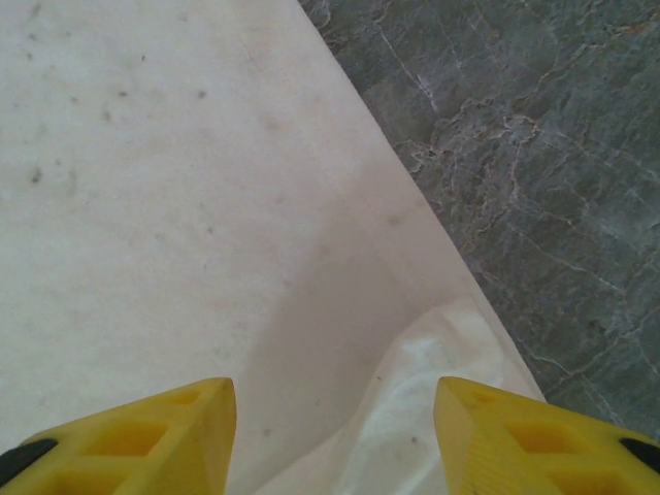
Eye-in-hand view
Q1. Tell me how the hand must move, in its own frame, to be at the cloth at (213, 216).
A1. Left 3.8 centimeters, up 2.6 centimeters and forward 4.8 centimeters

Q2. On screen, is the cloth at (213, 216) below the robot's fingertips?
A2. No

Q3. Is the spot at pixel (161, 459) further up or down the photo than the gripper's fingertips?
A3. Down

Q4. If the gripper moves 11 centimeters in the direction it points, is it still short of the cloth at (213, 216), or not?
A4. No

